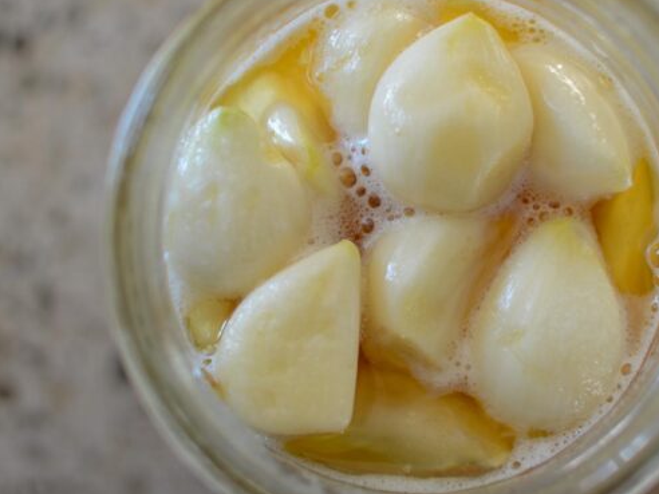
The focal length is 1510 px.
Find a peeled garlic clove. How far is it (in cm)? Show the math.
Location: (410, 431)
Edges: (287, 442), (512, 434)
Apparent size = √((512 − 287)² + (442 − 434)²) = 225 px
Physical size ≈ 2.7 cm
Distance from the camera = focal length × physical size / apparent size = 1510 × 2.7 / 225 = 18.1 cm
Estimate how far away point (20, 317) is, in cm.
22.6
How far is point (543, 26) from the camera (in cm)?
19.8
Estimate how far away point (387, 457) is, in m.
0.184
